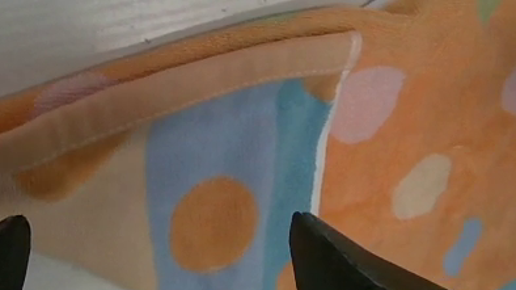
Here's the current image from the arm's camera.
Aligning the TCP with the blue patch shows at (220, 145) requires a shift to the right.
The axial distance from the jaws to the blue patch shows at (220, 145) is 6.2 cm.
